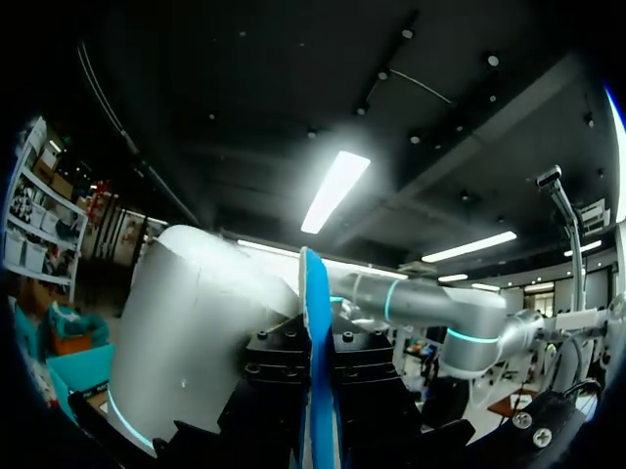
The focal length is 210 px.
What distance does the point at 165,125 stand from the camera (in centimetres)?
211.2

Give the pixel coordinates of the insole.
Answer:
(315, 342)

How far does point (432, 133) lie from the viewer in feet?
5.701

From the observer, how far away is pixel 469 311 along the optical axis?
1.000 ft

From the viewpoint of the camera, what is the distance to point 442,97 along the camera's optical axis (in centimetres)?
129.3

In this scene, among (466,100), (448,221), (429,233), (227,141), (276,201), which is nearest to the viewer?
(466,100)

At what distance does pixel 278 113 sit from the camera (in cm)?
199.0

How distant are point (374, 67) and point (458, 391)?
9.868ft

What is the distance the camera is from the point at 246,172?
10.294 feet

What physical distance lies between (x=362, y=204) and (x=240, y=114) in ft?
7.736

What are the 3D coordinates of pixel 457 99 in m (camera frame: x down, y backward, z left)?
(-1.290, -1.235, -1.261)

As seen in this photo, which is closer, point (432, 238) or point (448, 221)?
point (448, 221)

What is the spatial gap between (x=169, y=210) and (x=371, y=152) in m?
4.510

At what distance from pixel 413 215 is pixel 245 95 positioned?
9.604 ft

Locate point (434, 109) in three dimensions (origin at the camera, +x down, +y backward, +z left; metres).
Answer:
(-1.256, -1.468, -1.112)

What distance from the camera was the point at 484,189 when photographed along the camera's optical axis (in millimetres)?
2116

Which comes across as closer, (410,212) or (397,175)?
(397,175)

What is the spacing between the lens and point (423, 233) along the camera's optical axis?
352.7 centimetres
